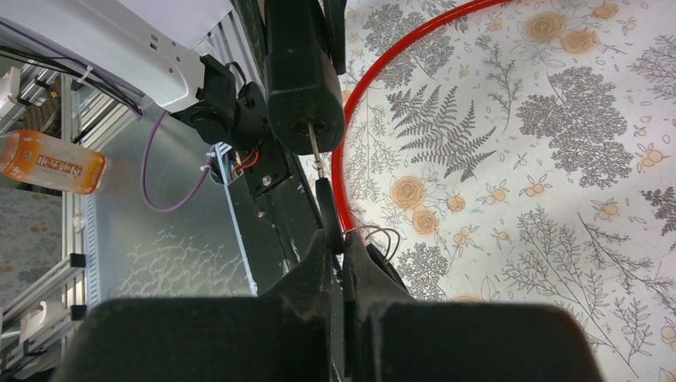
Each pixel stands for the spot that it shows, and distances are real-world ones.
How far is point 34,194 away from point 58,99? 127.8 centimetres
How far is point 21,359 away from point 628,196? 98.9 centimetres
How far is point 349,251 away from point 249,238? 40.3 centimetres
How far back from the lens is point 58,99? 102.4 centimetres
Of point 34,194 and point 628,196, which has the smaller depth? point 628,196
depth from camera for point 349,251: 11.5 centimetres
